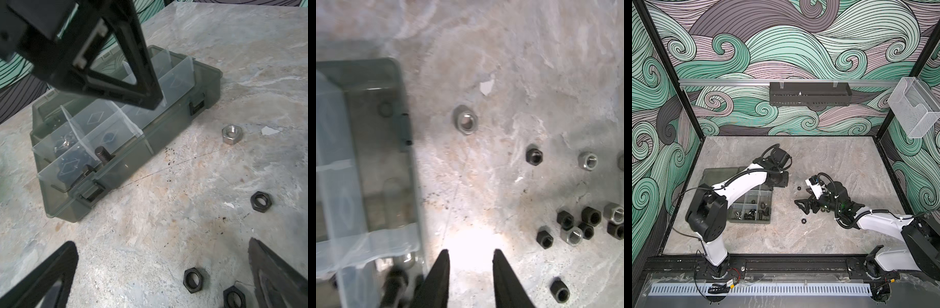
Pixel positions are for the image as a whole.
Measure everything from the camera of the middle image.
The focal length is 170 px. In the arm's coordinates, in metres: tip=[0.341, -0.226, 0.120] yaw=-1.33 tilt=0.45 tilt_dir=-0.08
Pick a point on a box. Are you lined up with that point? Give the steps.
Box: at (372, 138)
Spot straight below the gripper: (454, 200)
Error right in the image ~ -0.087 m
Error up in the image ~ 0.066 m
Image right, in the arm's axes = (cos(yaw), sin(yaw)) = (cos(-1.33), sin(-1.33)) = (0.238, -0.971)
Image up, in the arm's axes = (-sin(yaw), cos(yaw)) = (0.971, 0.238)
Move = error right * image right + error up * image up = -0.087 * (0.238, -0.971) + 0.066 * (0.971, 0.238) = (0.043, 0.100) m
Goal = tip + move = (0.341, -0.226) + (0.043, 0.100) = (0.384, -0.126) m
Length of the move = sqrt(0.043**2 + 0.100**2) = 0.109 m
Lined up (within 0.02 m)? 0.109 >= 0.02, so no
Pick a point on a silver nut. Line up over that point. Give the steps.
Silver nut: at (465, 123)
Spot straight below the gripper: (454, 200)
Error right in the image ~ 0.013 m
Error up in the image ~ 0.082 m
Image right, in the arm's axes = (cos(yaw), sin(yaw)) = (cos(-1.33), sin(-1.33)) = (0.238, -0.971)
Image up, in the arm's axes = (-sin(yaw), cos(yaw)) = (0.971, 0.238)
Move = error right * image right + error up * image up = 0.013 * (0.238, -0.971) + 0.082 * (0.971, 0.238) = (0.083, 0.007) m
Goal = tip + move = (0.341, -0.226) + (0.083, 0.007) = (0.424, -0.219) m
Length of the move = sqrt(0.083**2 + 0.007**2) = 0.083 m
Lined up before moving (within 0.02 m)? 0.083 >= 0.02, so no
